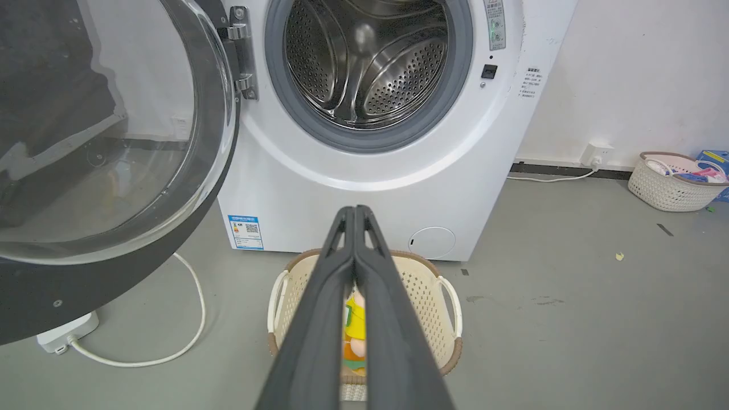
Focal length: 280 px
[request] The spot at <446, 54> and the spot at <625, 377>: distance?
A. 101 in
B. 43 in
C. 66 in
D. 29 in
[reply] D
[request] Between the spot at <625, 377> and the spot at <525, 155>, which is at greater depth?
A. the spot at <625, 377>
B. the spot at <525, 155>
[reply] B
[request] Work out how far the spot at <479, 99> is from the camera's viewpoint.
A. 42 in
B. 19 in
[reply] B
